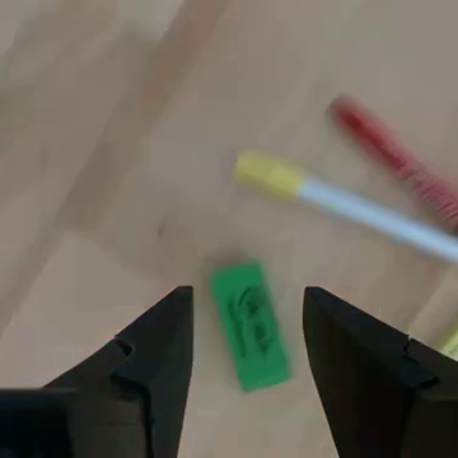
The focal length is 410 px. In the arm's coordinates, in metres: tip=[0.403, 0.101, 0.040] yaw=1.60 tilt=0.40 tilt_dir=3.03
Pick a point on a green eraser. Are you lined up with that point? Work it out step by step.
Green eraser: pixel (241, 297)
Where the gripper would land: (234, 286)
Error right in the image ≈ 0.003 m
Error up in the image ≈ -0.004 m
Image right, in the arm's axes = (cos(yaw), sin(yaw)) = (cos(1.60), sin(1.60)) = (-0.029, 1.000)
Image up, in the arm's axes = (-sin(yaw), cos(yaw)) = (-1.000, -0.029)
Move = error right * image right + error up * image up = 0.003 * (-0.029, 1.000) + (-0.004) * (-1.000, -0.029) = (0.004, 0.003) m
Target = tip + move = (0.403, 0.101) + (0.004, 0.003) = (0.407, 0.104) m
Distance to move = sqrt(0.004^2 + 0.003^2) = 0.005 m
Lined up (within 0.02 m)? 0.005 < 0.02, so yes
